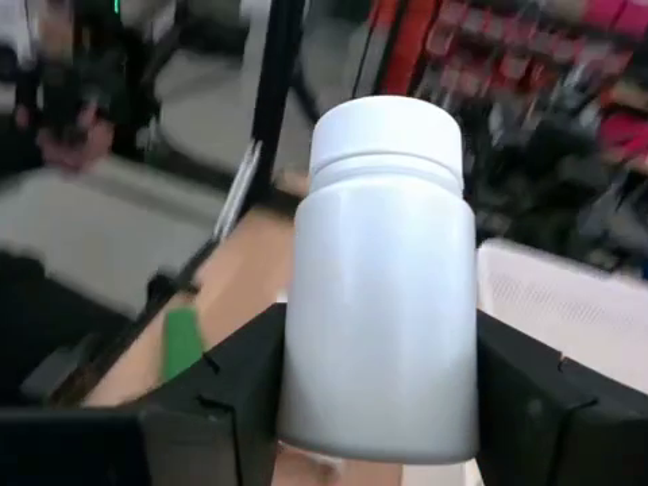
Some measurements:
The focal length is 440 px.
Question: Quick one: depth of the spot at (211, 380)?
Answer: 6.6 cm

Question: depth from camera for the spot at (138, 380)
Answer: 41.8 cm

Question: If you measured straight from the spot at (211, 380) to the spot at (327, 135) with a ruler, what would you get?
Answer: 5.7 cm

